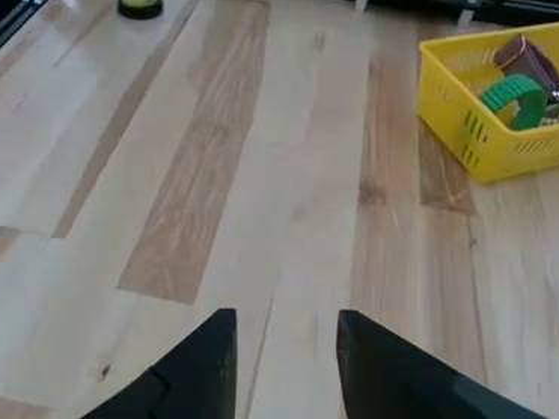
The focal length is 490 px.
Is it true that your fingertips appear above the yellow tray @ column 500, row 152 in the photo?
no
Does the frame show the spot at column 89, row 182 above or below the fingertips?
above
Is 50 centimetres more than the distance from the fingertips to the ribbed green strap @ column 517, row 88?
yes
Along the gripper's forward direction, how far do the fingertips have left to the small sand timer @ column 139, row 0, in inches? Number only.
16.6
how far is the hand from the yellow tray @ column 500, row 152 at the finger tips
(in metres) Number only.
0.279
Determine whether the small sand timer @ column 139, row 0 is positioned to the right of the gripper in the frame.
no
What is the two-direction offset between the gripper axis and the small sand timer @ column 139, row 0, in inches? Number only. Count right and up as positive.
[-4.3, 4.4]
